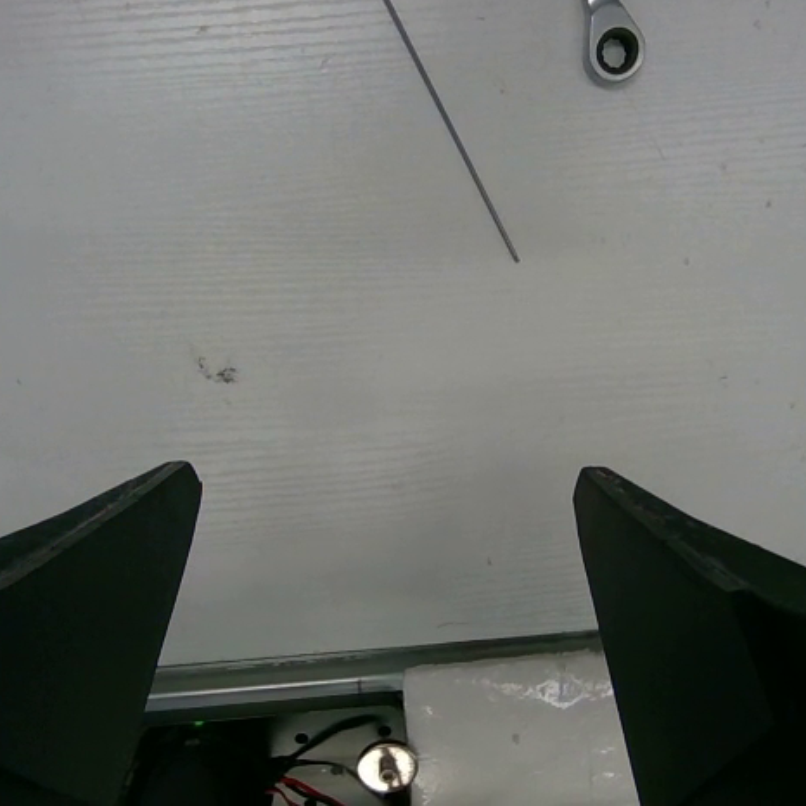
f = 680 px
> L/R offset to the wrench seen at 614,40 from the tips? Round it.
My estimate is 8 cm to the right.
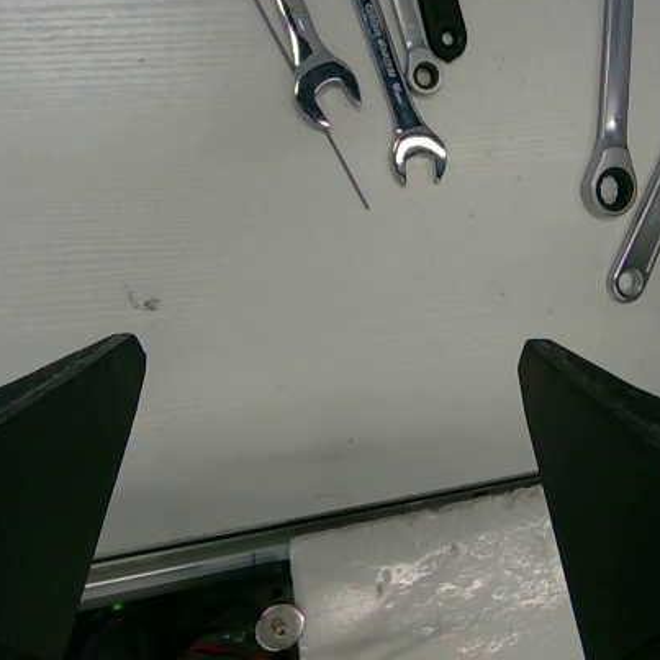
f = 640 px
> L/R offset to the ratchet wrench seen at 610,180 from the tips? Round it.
My estimate is 17 cm to the right.
